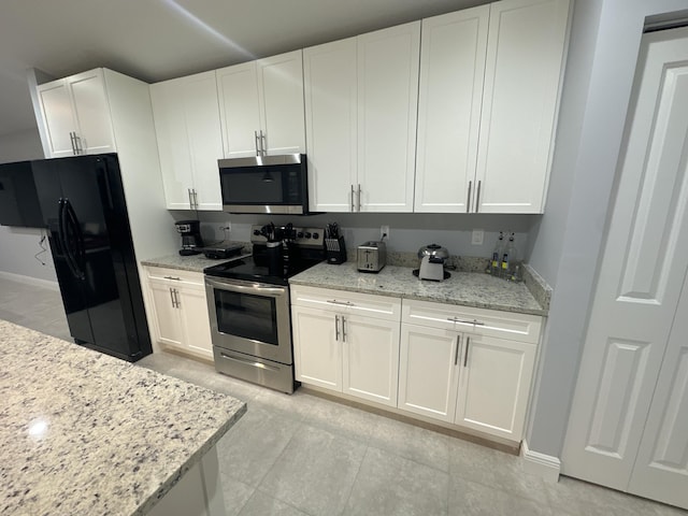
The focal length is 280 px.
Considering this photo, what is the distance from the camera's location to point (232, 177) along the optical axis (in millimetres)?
2289

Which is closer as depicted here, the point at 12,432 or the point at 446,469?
the point at 12,432

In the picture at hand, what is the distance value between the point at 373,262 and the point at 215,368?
170cm

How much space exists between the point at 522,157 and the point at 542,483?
1.79 meters

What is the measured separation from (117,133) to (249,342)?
2027mm

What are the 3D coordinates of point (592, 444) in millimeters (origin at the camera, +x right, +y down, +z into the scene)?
(1298, 973, 1468)

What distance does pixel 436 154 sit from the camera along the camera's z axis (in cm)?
177

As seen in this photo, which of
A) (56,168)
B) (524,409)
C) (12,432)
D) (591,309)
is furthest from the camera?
(56,168)

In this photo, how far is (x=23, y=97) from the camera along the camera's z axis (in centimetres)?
309

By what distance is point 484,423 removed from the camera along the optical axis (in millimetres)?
1688

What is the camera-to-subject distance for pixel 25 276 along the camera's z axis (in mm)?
4883

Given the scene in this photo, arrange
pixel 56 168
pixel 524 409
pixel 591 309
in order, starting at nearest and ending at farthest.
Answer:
pixel 591 309
pixel 524 409
pixel 56 168

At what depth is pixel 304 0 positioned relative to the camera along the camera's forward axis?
1.61 m

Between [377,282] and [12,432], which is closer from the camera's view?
[12,432]

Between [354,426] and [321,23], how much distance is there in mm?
2658

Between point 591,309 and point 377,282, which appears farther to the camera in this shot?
point 377,282

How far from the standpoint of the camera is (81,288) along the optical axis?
2.62 metres

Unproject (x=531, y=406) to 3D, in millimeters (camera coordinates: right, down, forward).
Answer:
(1043, 828, 1564)

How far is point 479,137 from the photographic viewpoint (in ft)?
5.44

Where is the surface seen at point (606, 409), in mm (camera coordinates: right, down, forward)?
(1313, 754, 1405)

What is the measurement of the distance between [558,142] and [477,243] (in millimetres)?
778

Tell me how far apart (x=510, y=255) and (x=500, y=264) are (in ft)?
0.30

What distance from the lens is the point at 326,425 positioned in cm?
192
